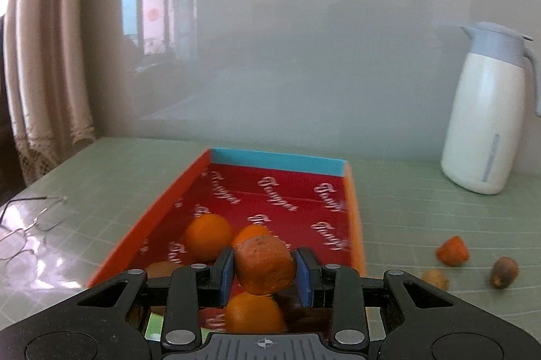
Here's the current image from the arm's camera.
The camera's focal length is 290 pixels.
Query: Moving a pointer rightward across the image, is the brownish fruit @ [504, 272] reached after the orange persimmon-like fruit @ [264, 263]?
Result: yes
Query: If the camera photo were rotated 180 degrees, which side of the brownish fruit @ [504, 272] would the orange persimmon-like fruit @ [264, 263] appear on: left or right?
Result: right
